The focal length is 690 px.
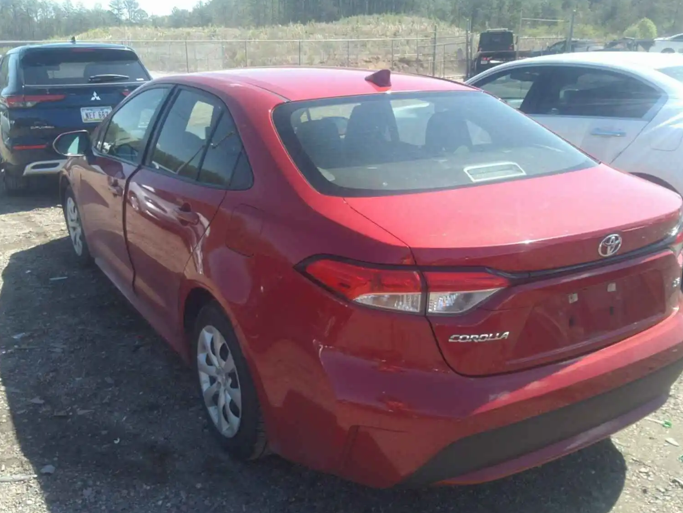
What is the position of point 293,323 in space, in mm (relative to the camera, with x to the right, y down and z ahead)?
(-165, 233, 2368)

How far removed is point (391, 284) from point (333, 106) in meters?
1.18

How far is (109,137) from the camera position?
4536mm

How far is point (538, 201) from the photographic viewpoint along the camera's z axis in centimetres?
252

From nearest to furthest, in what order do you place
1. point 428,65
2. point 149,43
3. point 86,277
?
point 86,277 < point 149,43 < point 428,65

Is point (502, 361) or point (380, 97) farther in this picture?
point (380, 97)

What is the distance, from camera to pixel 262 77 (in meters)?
3.48

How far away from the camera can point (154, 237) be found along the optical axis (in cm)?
352

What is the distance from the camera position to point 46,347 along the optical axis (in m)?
4.24

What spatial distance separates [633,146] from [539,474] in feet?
10.4

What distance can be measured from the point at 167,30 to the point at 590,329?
60.1 metres

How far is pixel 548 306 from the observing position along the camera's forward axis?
227 centimetres

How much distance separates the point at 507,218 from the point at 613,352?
0.63 m

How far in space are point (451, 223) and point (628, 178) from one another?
43.3 inches

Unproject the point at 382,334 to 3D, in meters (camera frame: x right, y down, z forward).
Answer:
(0.13, 0.25, 2.18)

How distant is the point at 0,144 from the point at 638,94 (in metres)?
7.16

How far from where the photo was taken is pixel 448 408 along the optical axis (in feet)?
7.08

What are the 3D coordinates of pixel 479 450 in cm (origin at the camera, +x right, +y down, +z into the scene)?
(44, 63, 223)

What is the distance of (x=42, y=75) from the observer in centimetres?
800

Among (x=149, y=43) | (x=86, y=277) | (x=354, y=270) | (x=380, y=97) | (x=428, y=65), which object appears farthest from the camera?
(x=428, y=65)

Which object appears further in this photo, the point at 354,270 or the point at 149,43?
the point at 149,43

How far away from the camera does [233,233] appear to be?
273 cm

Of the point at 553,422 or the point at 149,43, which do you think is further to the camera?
the point at 149,43
